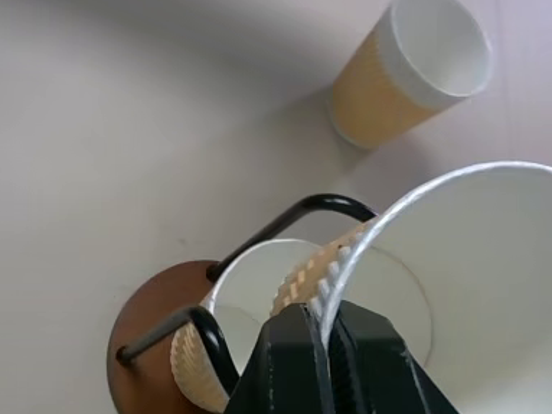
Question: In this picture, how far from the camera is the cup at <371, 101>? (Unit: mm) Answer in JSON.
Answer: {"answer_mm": 344}

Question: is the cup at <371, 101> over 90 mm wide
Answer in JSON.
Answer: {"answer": false}

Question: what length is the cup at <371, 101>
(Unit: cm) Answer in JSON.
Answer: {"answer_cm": 10.2}

